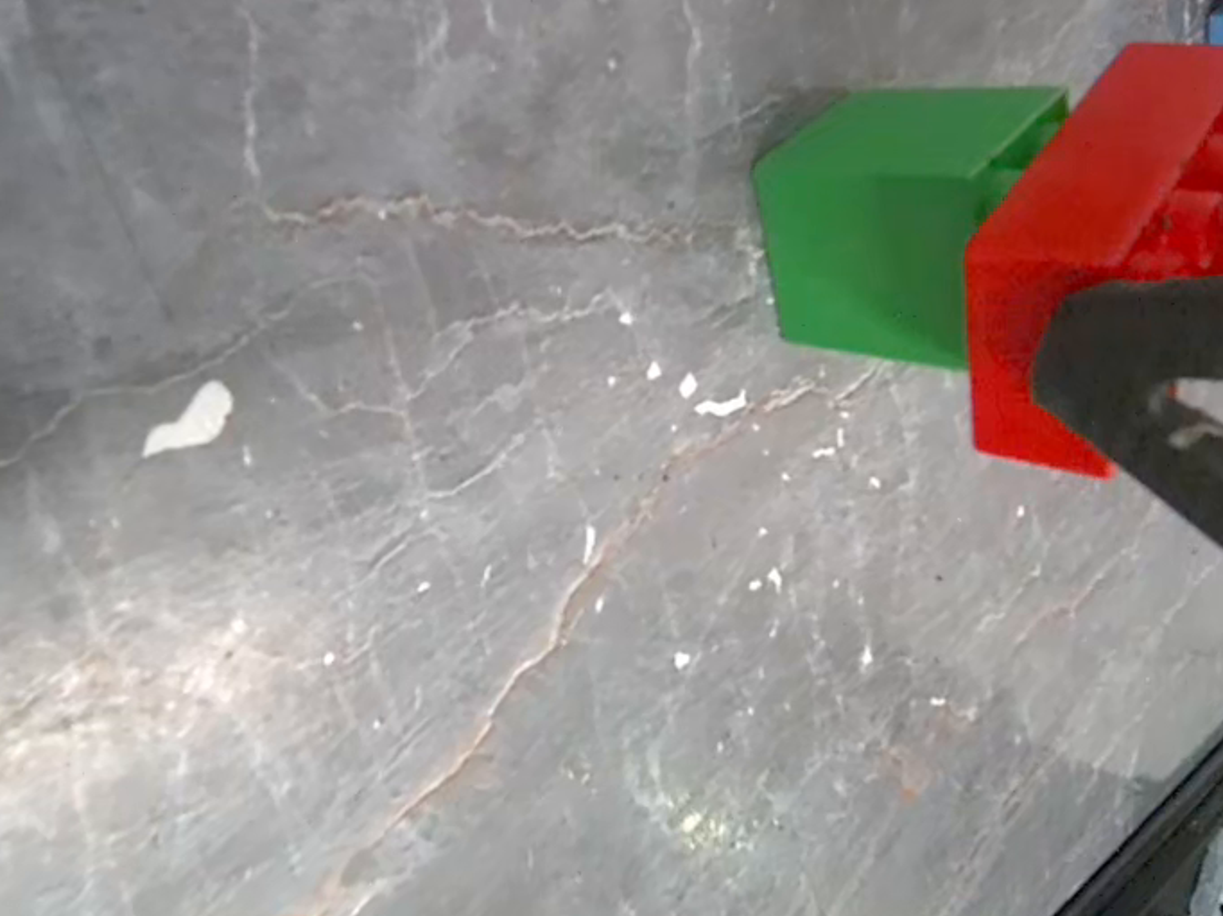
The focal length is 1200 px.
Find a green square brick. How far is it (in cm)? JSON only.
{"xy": [884, 185], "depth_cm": 18.3}
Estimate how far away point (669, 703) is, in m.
0.205
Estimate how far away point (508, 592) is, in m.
0.174
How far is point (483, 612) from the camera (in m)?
0.171
